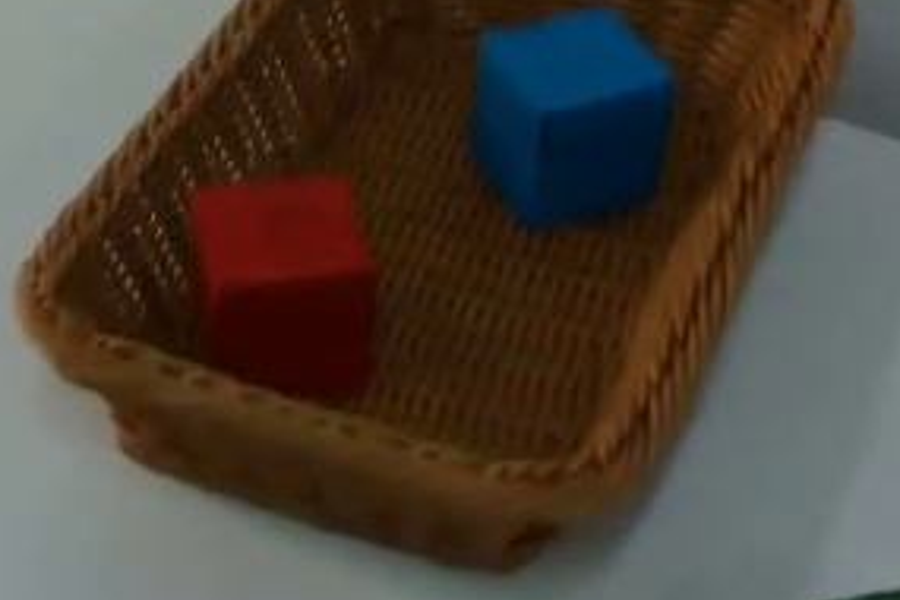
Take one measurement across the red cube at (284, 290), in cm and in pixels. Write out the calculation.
Actual size ≈ 5.2 cm
Edge pixels: (202, 298), (375, 282)
Size in the image = √((375 − 202)² + (298 − 282)²) = 174 px
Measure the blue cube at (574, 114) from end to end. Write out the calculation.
Actual size ≈ 7.0 cm
Edge pixels: (574, 14), (574, 219)
Size in the image = 219 − 14 = 205 px
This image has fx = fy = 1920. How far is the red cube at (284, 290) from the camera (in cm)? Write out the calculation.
Depth = focal length × actual size ÷ size in the image = 1920 × 5.2 ÷ 174 = 57.4 cm
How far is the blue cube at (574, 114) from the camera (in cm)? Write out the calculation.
Depth = focal length × actual size ÷ size in the image = 1920 × 7.0 ÷ 205 = 65.6 cm
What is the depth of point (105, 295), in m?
0.601
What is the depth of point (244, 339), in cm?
58.7
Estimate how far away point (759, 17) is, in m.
0.686
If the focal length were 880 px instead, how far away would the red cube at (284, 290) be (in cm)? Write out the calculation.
Depth = focal length × actual size ÷ size in the image = 880 × 5.2 ÷ 174 = 26.3 cm
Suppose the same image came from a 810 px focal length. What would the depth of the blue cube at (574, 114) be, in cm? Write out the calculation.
Depth = focal length × actual size ÷ size in the image = 810 × 7.0 ÷ 205 = 27.7 cm
